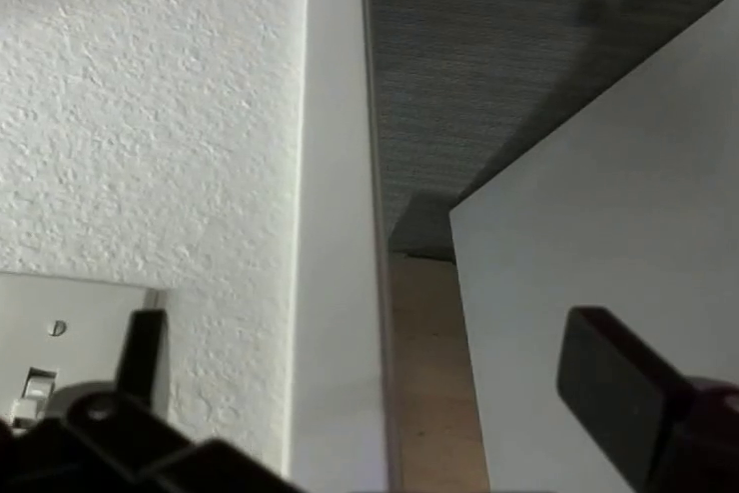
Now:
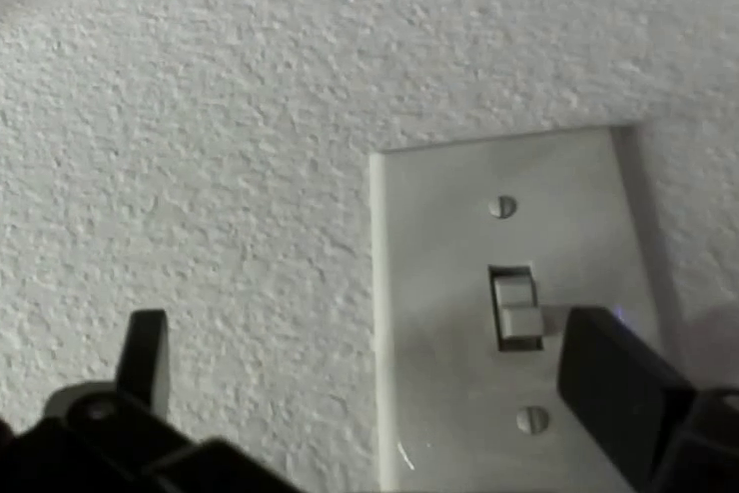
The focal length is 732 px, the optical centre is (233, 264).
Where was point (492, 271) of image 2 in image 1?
[32, 371]
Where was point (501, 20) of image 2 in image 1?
[120, 196]
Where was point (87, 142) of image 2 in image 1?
out of view
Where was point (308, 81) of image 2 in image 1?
out of view
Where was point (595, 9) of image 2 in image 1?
[181, 205]
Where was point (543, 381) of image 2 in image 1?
hidden
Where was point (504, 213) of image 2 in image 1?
[56, 333]
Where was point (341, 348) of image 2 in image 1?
out of view
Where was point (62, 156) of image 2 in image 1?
out of view
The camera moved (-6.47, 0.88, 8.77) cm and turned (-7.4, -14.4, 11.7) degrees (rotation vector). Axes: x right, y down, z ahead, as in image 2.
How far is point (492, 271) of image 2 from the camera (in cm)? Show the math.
Same point in image 1: (32, 371)
Lens distortion: small
Corrected for the turn = (32, 371) rotated by (7.4, 14.4, -11.7) degrees = (236, 292)
Disparity in x = 236 - 492 = -256 px
Pixels from centre = 236 - 233 = 3 px
Depth = (focal length * move right - pixels from centre * move ahead) / disparity = (732 * (-6.47) - 3 * 8.77) / (-256) = (-4736.04 - 26.31) / (-256) = -4762.35 / (-256) = 18.6 cm
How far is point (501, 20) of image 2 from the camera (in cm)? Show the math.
Same point in image 1: (120, 196)
Lens distortion: small
Corrected for the turn = (120, 196) rotated by (7.4, 14.4, -11.7) degrees = (282, 106)
Disparity in x = 282 - 501 = -219 px
Pixels from centre = 282 - 233 = 49 px
Depth = (focal length * move right - pixels from centre * move ahead) / disparity = (732 * (-6.47) - 49 * 8.77) / (-219) = (-4736.04 - 429.73) / (-219) = -5165.77 / (-219) = 23.6 cm
